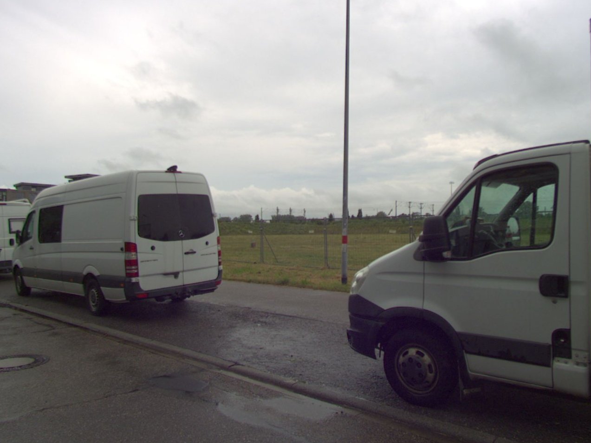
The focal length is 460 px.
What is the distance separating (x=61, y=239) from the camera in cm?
952

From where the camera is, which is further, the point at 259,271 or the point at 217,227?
the point at 259,271

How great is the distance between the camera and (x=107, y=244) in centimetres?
814

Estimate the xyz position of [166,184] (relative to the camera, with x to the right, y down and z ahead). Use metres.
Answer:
(-2.27, -0.64, 8.18)

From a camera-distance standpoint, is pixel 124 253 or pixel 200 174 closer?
pixel 124 253

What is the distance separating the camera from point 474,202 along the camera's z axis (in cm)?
375

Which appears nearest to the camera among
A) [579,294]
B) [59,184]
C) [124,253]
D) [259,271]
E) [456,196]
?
[579,294]

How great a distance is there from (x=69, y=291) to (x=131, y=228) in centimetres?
278

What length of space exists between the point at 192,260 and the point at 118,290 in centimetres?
134

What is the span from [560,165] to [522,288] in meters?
0.92

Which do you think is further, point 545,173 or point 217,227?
point 217,227

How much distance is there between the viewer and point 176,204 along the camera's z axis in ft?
27.5

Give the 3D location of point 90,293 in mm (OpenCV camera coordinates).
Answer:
(-3847, 1315, 8698)

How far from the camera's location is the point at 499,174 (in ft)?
12.0

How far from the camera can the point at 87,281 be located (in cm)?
907

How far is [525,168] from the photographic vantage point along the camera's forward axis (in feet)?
11.6

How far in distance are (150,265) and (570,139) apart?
6451mm

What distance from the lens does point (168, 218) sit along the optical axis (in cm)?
812

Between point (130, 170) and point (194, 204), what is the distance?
1438mm

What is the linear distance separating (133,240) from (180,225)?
2.93 ft

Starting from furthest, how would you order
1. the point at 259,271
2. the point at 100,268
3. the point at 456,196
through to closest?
1. the point at 259,271
2. the point at 100,268
3. the point at 456,196

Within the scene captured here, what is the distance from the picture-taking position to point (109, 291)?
8038 mm

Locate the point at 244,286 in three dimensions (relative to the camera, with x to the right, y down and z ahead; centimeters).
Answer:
(-136, 168, 1231)
